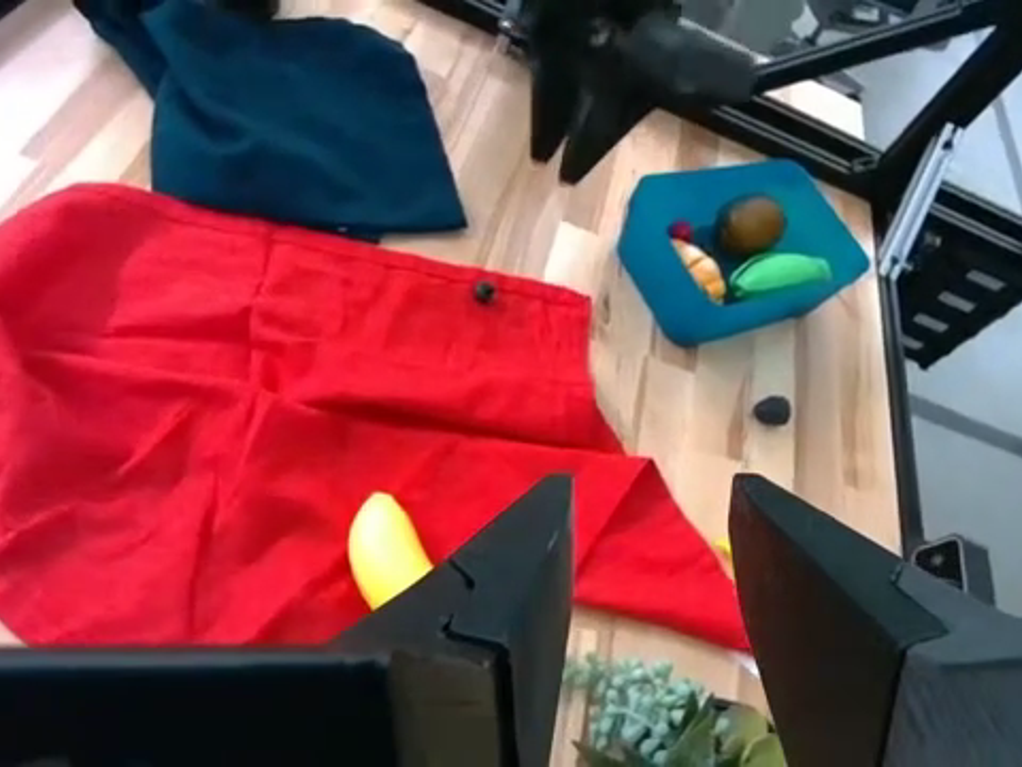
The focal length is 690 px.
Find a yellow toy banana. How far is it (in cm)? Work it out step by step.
Pixel: (390, 563)
Edge pixels: (349, 564), (414, 531)
Size in the image = sqrt((414 - 349)^2 + (564 - 531)^2) = 73 px
Actual size: about 3.6 cm
Distance from the camera = focal length * actual size / size in the image = 690 * 3.6 / 73 = 34.0 cm
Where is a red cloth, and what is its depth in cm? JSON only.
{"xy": [201, 371], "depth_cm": 39.4}
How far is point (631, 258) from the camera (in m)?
0.552
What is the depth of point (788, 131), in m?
0.736
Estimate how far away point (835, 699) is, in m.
0.071
